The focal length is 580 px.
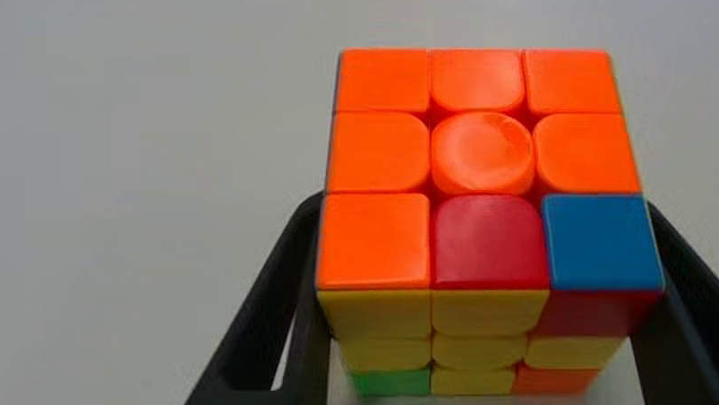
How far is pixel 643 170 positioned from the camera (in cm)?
17.0

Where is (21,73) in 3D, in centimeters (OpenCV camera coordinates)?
(-12.0, -4.6, 22.6)

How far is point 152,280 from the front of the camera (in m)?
0.169

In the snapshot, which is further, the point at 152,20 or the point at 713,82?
the point at 152,20

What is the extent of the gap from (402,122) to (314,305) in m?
0.039

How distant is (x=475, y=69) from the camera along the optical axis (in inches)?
4.65

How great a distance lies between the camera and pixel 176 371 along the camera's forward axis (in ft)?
0.499

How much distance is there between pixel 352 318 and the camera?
0.102m

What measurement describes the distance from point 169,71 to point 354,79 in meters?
0.121

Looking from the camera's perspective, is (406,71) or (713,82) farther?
(713,82)

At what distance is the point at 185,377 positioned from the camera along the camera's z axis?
0.494 ft

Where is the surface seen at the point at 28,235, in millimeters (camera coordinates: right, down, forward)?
(-97, 10, 183)

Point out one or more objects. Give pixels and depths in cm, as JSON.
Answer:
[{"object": "cube", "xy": [481, 163], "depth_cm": 10.5}]

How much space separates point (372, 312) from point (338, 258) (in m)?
0.012

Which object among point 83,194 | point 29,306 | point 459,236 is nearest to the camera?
point 459,236

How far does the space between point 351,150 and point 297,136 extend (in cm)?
8.7

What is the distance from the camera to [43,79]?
223mm

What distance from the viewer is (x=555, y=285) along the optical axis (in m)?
0.090
